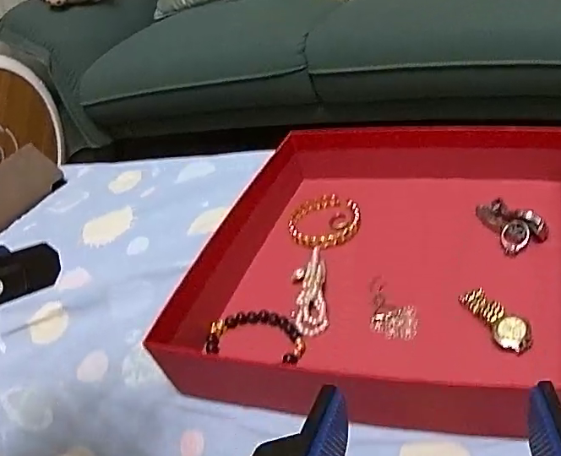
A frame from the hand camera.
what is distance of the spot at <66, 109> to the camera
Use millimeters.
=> About 1404mm.
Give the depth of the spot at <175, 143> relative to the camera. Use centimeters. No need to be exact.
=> About 156cm.
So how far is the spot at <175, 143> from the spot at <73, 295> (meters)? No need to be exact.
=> About 1.16m.
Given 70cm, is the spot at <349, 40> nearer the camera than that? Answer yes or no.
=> No.
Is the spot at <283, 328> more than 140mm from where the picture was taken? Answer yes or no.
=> Yes.
